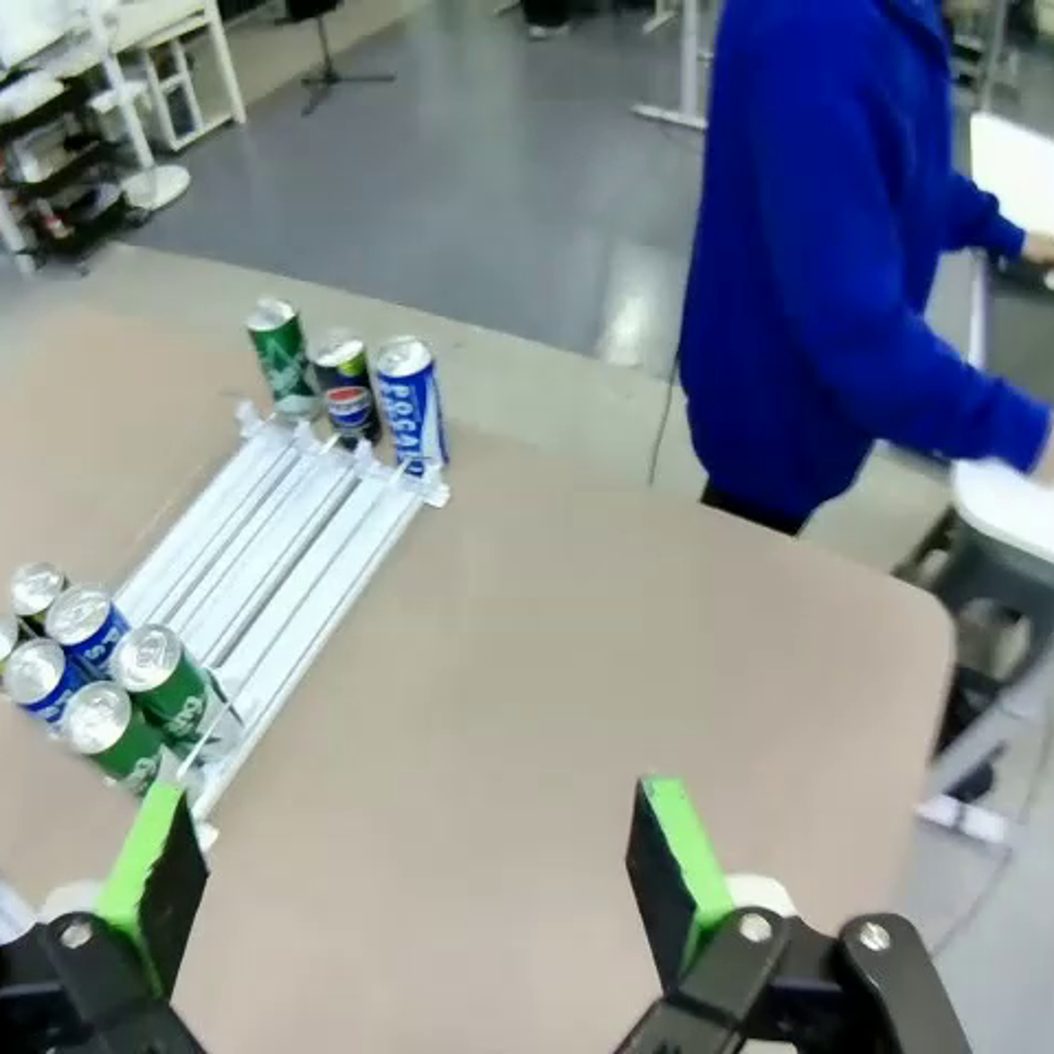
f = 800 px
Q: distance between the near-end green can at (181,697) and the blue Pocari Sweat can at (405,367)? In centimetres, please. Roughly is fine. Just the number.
32
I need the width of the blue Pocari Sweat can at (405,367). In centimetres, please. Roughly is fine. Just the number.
5
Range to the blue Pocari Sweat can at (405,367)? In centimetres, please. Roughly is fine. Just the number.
66
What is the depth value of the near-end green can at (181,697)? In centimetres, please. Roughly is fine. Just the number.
52
